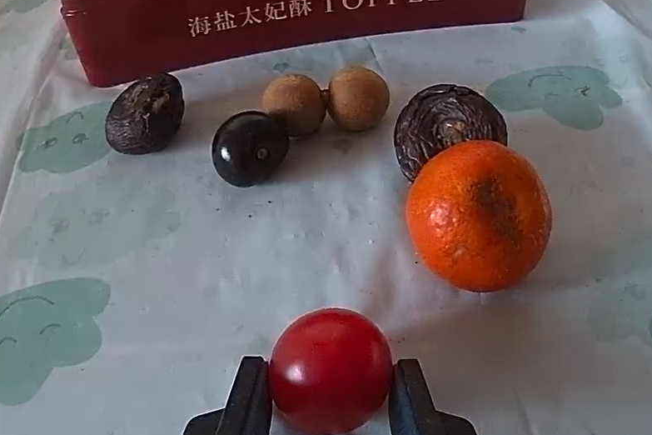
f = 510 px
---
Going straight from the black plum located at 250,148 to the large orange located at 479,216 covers 8.0 cm.
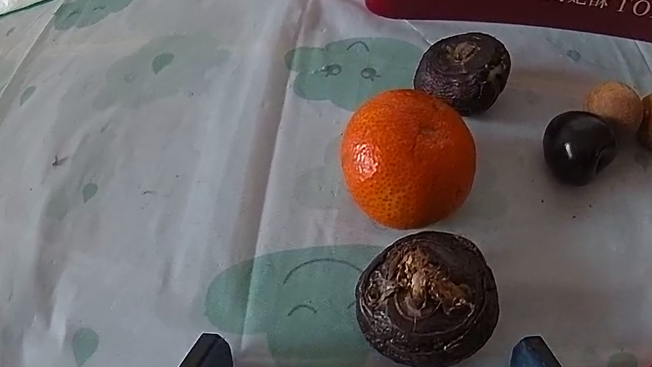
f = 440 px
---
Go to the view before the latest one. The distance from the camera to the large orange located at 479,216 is 12.5 cm.
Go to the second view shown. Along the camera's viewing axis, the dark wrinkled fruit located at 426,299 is 10.4 cm out.
